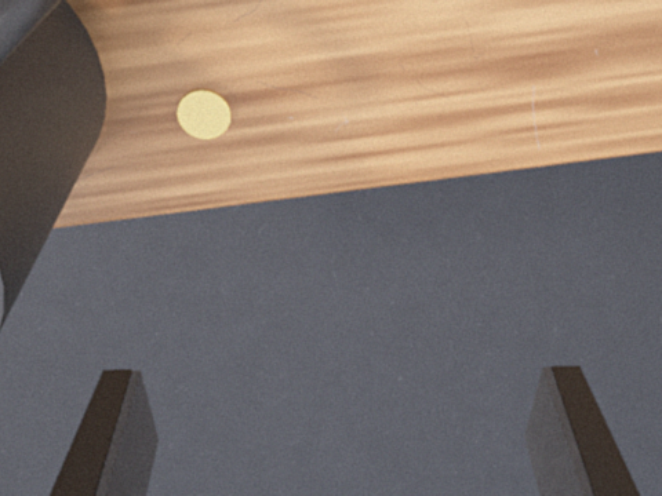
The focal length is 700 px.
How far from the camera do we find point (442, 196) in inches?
42.23

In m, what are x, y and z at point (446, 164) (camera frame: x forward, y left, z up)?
(0.259, -0.043, 0.031)

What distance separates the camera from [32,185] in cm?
17.2

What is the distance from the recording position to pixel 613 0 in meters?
0.225

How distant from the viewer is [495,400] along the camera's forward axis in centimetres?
135.0

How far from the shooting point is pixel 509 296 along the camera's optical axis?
1.197 metres

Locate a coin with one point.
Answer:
[203, 113]

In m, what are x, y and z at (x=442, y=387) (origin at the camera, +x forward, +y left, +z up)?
(1.324, -0.211, -0.266)

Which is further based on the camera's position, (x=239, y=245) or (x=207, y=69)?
(x=239, y=245)

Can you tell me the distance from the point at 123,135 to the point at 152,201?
28mm

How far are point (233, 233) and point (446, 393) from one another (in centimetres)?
53.3

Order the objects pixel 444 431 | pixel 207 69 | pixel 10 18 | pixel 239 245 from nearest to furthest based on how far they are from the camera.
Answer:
pixel 10 18 → pixel 207 69 → pixel 239 245 → pixel 444 431

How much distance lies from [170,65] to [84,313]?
1032 millimetres

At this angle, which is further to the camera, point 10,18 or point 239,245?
point 239,245

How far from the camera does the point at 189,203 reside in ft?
0.869

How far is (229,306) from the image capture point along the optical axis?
3.894 feet

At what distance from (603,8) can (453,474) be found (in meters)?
1.386

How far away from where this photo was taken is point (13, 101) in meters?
0.172
